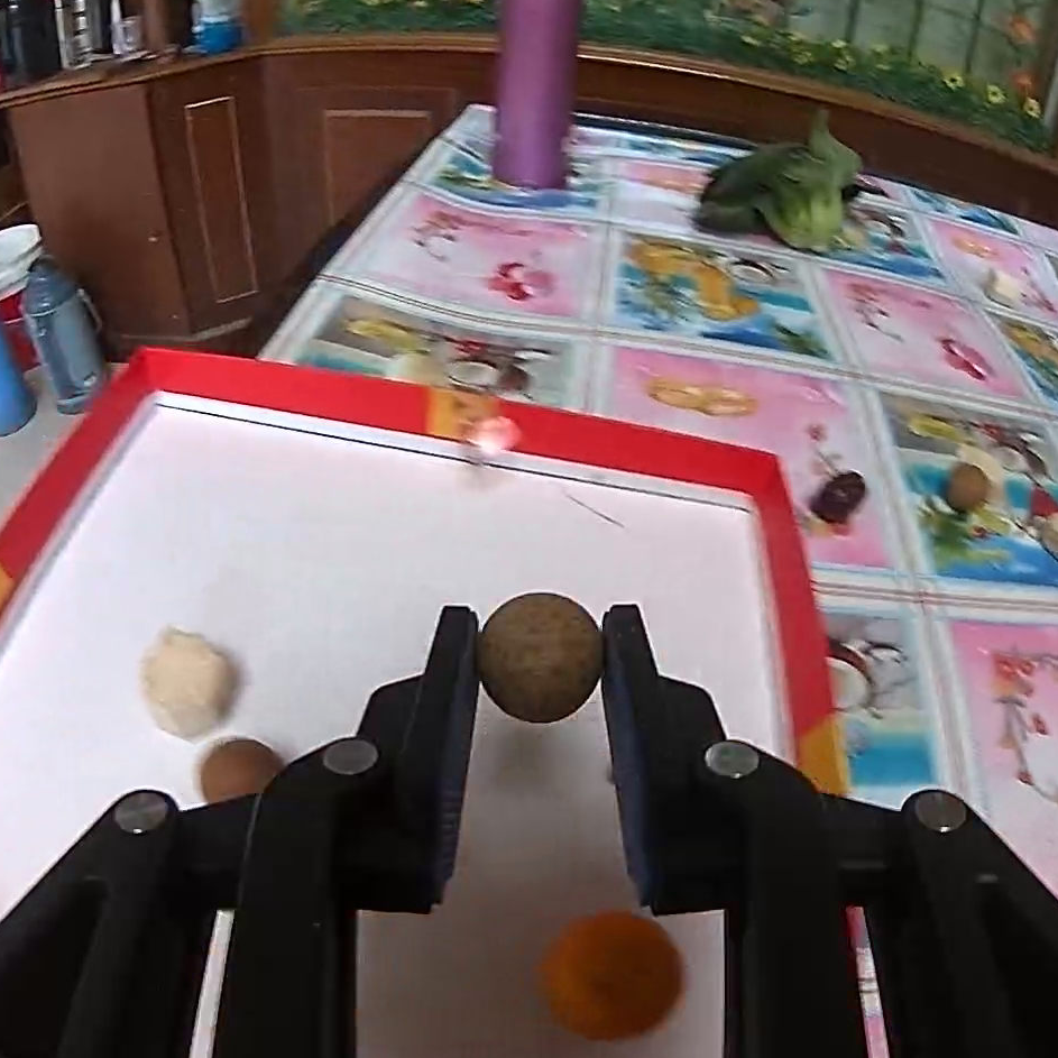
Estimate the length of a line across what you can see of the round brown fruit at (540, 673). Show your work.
True size ≈ 2.2 cm
Edge pixels: (540, 592), (540, 723)
Size in pixels = 723 - 592 = 131 px
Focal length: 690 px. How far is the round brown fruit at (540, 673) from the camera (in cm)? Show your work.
Distance from the camera = focal length × true size / size in pixels = 690 × 2.2 / 131 = 11.6 cm
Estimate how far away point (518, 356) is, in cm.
33.9
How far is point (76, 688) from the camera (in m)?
0.169
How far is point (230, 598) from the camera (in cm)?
20.5
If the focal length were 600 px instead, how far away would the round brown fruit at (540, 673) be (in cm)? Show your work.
Distance from the camera = focal length × true size / size in pixels = 600 × 2.2 / 131 = 10.1 cm
